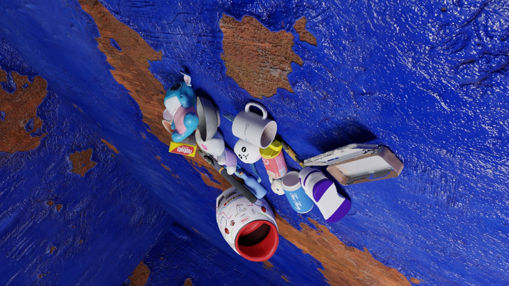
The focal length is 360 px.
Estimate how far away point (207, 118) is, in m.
1.136
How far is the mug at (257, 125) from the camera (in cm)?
102.1
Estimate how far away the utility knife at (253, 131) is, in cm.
109.6
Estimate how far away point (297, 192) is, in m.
1.147
